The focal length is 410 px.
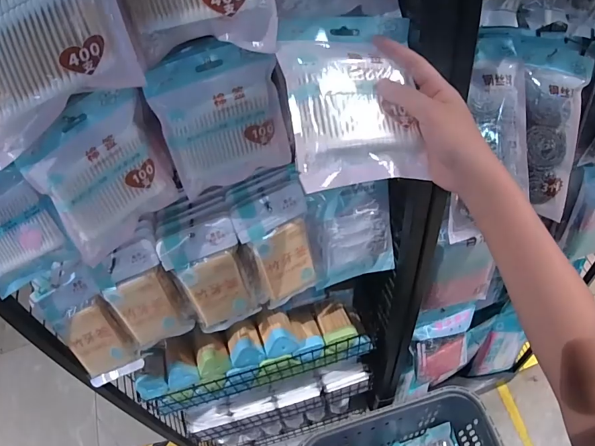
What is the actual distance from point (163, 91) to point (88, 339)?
313mm

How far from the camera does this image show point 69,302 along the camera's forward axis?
0.425m

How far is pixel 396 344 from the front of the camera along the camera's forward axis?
700 mm

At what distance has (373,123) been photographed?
0.298 meters

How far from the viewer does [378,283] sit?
0.712 metres

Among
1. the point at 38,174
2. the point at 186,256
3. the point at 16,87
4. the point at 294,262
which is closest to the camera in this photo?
the point at 16,87

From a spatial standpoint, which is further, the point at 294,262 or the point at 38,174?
the point at 294,262

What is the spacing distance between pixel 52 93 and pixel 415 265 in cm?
45.5

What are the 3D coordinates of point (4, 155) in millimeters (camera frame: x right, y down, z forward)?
(-221, -63, 253)

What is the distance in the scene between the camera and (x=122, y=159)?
1.095ft

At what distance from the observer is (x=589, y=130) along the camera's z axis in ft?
1.669

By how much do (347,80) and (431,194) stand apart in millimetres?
198

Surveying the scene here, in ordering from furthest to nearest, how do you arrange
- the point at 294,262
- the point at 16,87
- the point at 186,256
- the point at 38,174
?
the point at 294,262 > the point at 186,256 > the point at 38,174 > the point at 16,87

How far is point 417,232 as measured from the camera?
48.0 centimetres

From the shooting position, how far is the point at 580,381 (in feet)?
0.765

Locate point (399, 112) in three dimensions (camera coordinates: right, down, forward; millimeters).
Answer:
(77, -87, 304)

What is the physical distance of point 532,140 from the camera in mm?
423

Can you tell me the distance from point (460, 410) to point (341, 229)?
29.03 inches

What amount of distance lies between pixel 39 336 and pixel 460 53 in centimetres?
54.8

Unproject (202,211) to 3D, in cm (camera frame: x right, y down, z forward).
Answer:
(-10.7, -1.5, 46.0)

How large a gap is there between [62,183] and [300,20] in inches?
9.12
